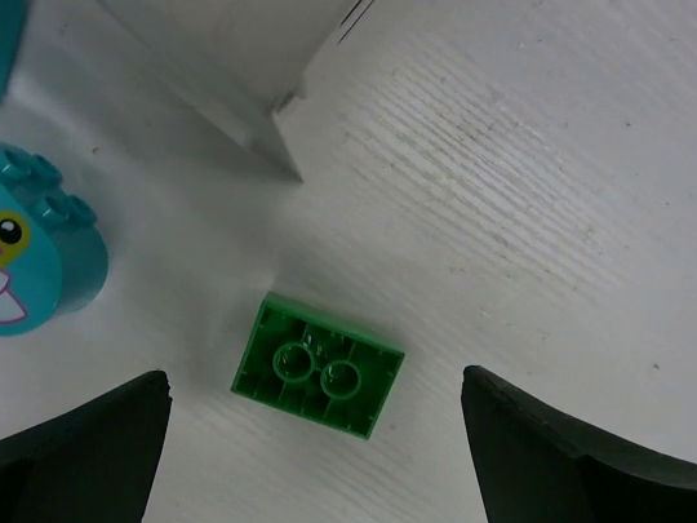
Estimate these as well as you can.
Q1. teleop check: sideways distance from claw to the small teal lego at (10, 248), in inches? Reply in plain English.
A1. Roughly 3.4 inches left.

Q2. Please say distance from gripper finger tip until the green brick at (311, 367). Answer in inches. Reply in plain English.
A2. Something like 0.6 inches.

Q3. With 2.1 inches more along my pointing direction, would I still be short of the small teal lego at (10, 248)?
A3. No

